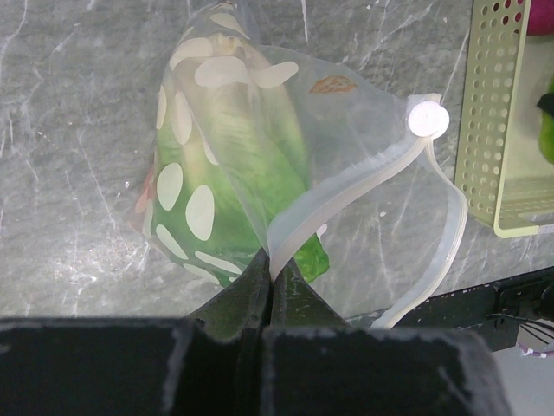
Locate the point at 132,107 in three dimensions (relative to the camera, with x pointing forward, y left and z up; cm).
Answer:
(35.3, 13.4, 9.3)

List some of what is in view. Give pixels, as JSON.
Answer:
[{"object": "zip-top bag", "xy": [187, 186]}]

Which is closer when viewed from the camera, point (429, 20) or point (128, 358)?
point (128, 358)

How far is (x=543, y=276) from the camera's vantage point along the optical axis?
0.55 meters

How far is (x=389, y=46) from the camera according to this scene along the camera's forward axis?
39.5 cm

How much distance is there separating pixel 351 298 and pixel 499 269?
23.5cm

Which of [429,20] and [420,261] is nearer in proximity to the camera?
[429,20]

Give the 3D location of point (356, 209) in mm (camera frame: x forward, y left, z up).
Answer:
(440, -94, -2)

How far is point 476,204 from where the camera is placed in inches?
16.73

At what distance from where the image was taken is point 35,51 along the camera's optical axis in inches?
12.74

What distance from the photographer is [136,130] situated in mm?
359

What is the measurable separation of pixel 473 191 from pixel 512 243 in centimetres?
15.4

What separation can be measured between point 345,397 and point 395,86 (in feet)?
1.40

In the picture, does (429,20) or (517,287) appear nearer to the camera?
(429,20)

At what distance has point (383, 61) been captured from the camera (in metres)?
0.40

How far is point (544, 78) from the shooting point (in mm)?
450

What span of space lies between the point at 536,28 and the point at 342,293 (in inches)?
14.66

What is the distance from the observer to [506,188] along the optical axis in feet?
1.59
